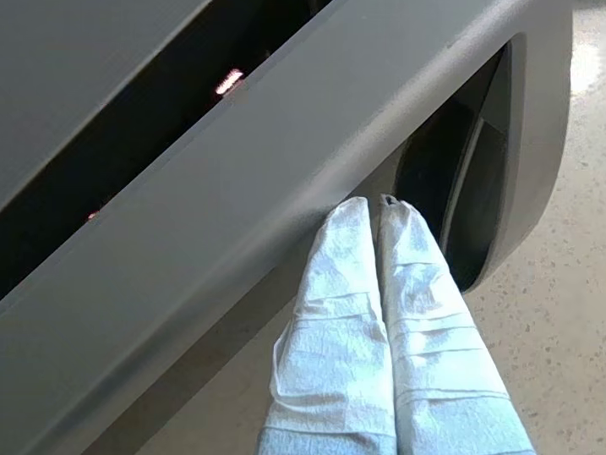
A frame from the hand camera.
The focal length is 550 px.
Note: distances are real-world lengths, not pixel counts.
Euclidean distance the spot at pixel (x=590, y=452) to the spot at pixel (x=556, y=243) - 13.8 centimetres
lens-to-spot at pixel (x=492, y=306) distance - 37.0 centimetres
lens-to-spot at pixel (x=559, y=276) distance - 37.1 centimetres
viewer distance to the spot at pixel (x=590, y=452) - 33.3 centimetres
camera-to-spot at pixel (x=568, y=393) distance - 34.6 centimetres
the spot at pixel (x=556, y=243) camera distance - 37.8 centimetres
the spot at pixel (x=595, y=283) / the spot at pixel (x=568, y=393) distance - 7.7 centimetres
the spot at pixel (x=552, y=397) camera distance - 34.7 centimetres
